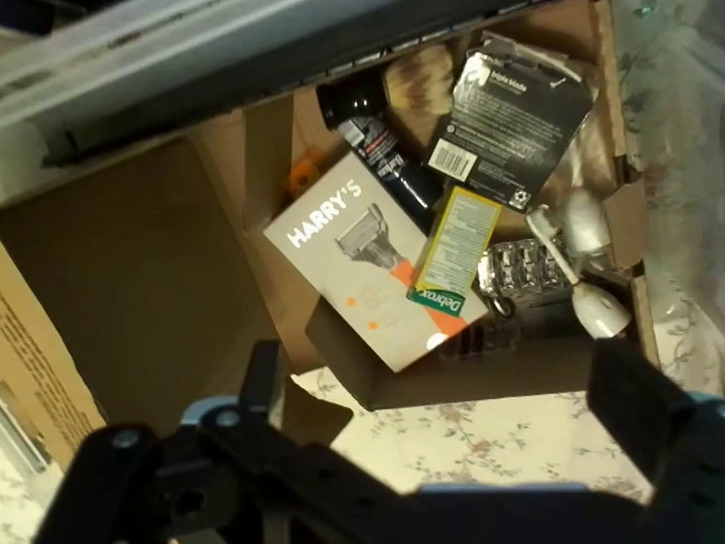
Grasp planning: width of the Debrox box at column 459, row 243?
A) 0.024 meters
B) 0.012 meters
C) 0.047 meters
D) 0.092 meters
C

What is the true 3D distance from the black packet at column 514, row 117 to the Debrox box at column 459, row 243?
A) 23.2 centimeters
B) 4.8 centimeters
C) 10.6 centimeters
C

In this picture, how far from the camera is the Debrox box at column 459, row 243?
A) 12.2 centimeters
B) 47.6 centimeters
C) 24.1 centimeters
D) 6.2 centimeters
B

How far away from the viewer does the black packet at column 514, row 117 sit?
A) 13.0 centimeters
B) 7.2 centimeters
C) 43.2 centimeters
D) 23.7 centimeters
C

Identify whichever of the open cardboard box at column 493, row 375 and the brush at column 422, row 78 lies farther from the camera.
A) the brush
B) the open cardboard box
B

